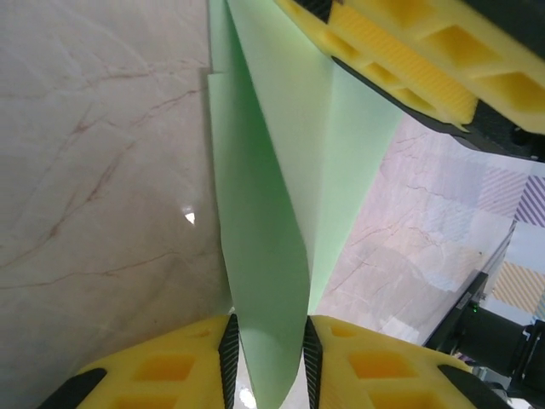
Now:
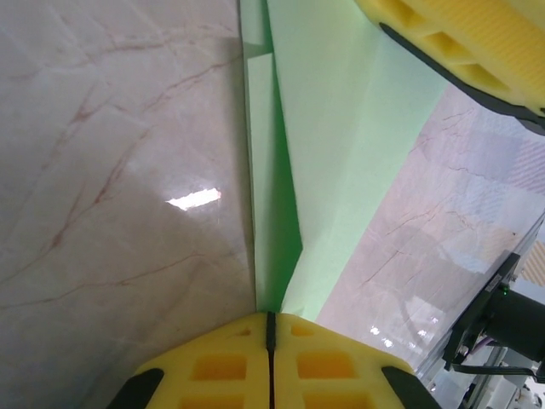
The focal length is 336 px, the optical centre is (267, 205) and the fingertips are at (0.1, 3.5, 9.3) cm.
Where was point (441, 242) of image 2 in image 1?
[406, 256]
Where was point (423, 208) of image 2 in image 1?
[385, 222]
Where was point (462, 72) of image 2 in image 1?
[401, 96]
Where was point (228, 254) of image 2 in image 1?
[201, 254]
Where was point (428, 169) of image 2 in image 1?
[387, 187]
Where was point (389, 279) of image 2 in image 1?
[356, 289]
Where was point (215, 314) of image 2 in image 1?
[189, 310]
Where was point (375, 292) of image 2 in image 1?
[342, 301]
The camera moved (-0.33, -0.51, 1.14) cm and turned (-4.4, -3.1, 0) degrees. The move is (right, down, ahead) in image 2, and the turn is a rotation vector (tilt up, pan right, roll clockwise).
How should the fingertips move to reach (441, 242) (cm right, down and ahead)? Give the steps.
In image 1: (406, 256)
Lens distortion: small
Without the rotation = (406, 256) rotated by (4.4, 3.1, 0) degrees = (426, 231)
Shift in x = 426 − 441 = -15 px
Pixels from centre = 426 − 267 = 159 px
Depth = (focal length × move right − pixels from centre × move ahead) ÷ shift = (336 × (-0.33) − 159 × 1.14) ÷ (-15) = (-110.88 − 181.26) ÷ (-15) = -292.14 ÷ (-15) = 19.5 cm
Right of the camera = (x − centre x) × depth ÷ focal length = (441 − 267) × 19.5 ÷ 336 = 10.1 cm
Down from the camera = (y − centre y) × depth ÷ focal length = (242 − 205) × 19.5 ÷ 336 = 2.1 cm
From the fingertips = (right, down, depth) − fingertips = (10.1, 2.1, 19.5) − (0.1, 3.5, 9.3) = (10.0, -1.4, 10.2) cm
Would closing now pinch that exact spot? no
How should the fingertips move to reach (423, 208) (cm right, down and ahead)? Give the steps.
In image 1: (385, 222)
Lens distortion: small
Without the rotation = (385, 222) rotated by (4.4, 3.1, 0) degrees = (406, 196)
Shift in x = 406 − 423 = -17 px
Pixels from centre = 406 − 267 = 139 px
Depth = (focal length × move right − pixels from centre × move ahead) ÷ shift = (336 × (-0.33) − 139 × 1.14) ÷ (-17) = (-110.88 − 158.46) ÷ (-17) = -269.34 ÷ (-17) = 15.8 cm
Right of the camera = (x − centre x) × depth ÷ focal length = (423 − 267) × 15.8 ÷ 336 = 7.3 cm
Down from the camera = (y − centre y) × depth ÷ focal length = (208 − 205) × 15.8 ÷ 336 = 0.1 cm
From the fingertips = (right, down, depth) − fingertips = (7.3, 0.1, 15.8) − (0.1, 3.5, 9.3) = (7.2, -3.4, 6.5) cm
Would closing now pinch that exact spot? no
